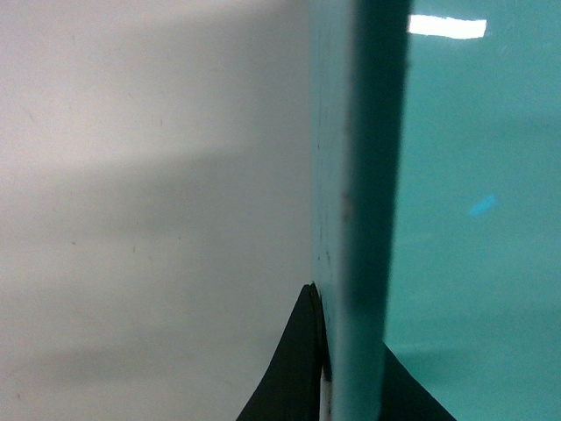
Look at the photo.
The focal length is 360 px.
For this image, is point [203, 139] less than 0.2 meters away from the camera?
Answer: yes
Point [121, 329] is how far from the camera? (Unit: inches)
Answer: Somewhere near 6.1 inches.
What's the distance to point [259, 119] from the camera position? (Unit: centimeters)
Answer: Somewhere near 13.5 centimeters.
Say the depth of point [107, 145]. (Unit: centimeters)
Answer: 13.8 centimeters, roughly.
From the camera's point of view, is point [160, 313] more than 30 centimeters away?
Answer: no
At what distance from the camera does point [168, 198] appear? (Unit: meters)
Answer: 0.143 meters or so.
